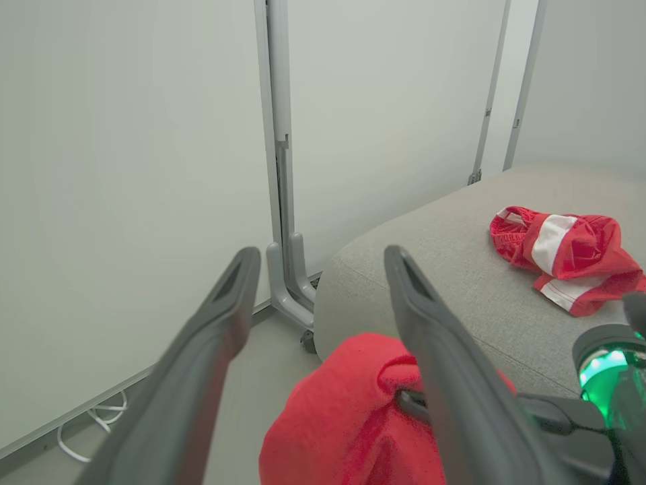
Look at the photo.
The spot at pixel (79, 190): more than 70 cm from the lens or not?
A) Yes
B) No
B) No

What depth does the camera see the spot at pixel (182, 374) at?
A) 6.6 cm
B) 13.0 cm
A) 6.6 cm

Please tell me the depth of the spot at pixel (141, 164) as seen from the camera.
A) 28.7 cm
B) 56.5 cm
B) 56.5 cm

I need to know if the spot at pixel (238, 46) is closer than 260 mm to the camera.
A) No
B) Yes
A) No

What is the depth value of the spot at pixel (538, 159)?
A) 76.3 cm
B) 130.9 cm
B) 130.9 cm

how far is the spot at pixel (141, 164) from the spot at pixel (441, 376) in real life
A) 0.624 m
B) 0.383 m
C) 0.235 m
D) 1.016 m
A) 0.624 m

